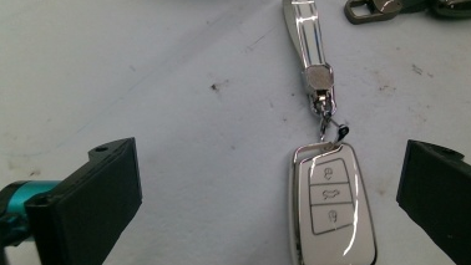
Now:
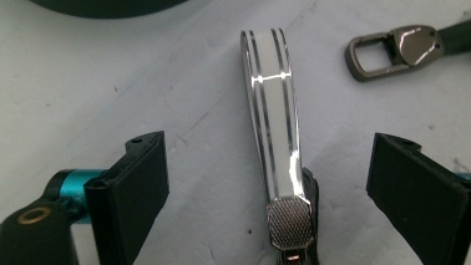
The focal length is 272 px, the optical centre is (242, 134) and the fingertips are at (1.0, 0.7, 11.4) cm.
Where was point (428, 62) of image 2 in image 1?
[394, 14]
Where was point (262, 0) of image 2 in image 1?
out of view
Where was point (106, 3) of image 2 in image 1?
out of view
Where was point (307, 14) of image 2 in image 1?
out of view
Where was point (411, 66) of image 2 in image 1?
[384, 14]
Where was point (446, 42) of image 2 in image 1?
[404, 2]
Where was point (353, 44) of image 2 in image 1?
[348, 3]
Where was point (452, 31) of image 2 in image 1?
out of view
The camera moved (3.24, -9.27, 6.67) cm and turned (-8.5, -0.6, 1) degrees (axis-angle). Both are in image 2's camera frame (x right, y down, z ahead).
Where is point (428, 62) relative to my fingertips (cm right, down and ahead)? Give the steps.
In image 1: (394, 14)
Lens distortion: small
Corrected for the turn = (394, 14) rotated by (8.5, 0.6, -1) degrees = (408, -42)
Disparity in y = -42 - 62 = -104 px
Pixels from centre = -42 - 134 = -176 px
Depth = (focal length * move down - pixels from centre * move ahead) / disparity = (272 * (-9.27) - (-176) * 6.67) / (-104) = (-2521.44 - (-1173.92)) / (-104) = -1347.52 / (-104) = 13.0 cm
Right of the camera = (x - centre x) * depth / focal length = (428 - 242) * 13.0 / 272 = 8.9 cm
Down from the camera = (y - centre y) * depth / focal length = (62 - 134) * 13.0 / 272 = -3.4 cm
From the fingertips = (right, down, depth) - fingertips = (8.9, -3.4, 13.0) - (1.0, 0.7, 11.4) = (7.9, -4.1, 1.6) cm
Between the fingers? no
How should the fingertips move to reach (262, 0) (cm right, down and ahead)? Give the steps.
In image 1: out of view, so can't triangulate
Estimated depth: about 13.7 cm
Right of the camera = (x - centre x) * depth / focal length = (262 - 242) * 13.7 / 272 = 1.0 cm
Down from the camera = (y - centre y) * depth / focal length = (0 - 134) * 13.7 / 272 = -6.7 cm
From the fingertips = (right, down, depth) - fingertips = (1.0, -6.7, 13.7) - (1.0, 0.7, 11.4) = (0.0, -7.4, 2.3) cm
Between the fingers? no
